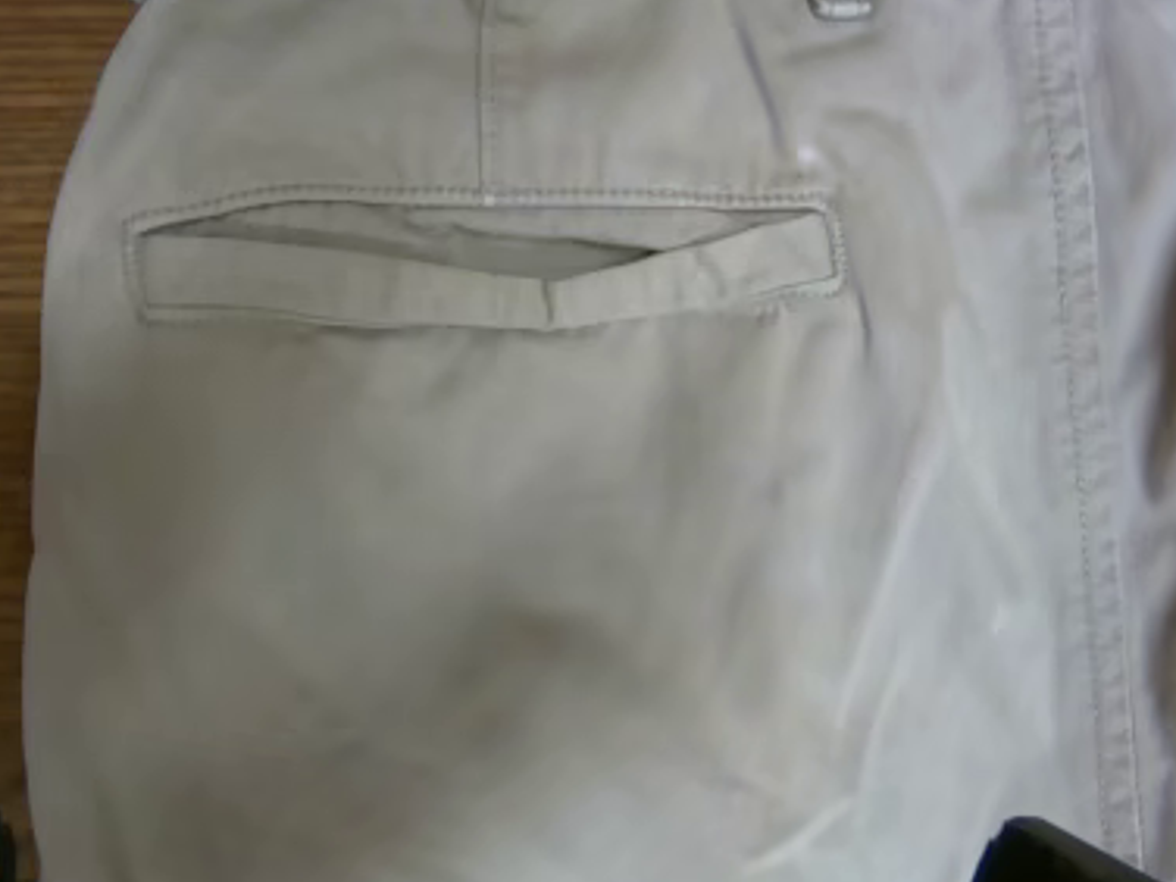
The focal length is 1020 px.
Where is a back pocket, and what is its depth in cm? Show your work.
Position in the image: (417, 258)
Endpoints: (129, 257), (842, 265)
Size in the image = √((842 - 129)² + (265 - 257)²) = 713 px
Real size ≈ 15.9 cm
Distance from the camera = focal length · real size / size in the image = 1020 · 15.9 / 713 = 22.7 cm
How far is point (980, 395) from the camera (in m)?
0.240
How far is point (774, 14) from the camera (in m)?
0.224
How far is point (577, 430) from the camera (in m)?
0.231
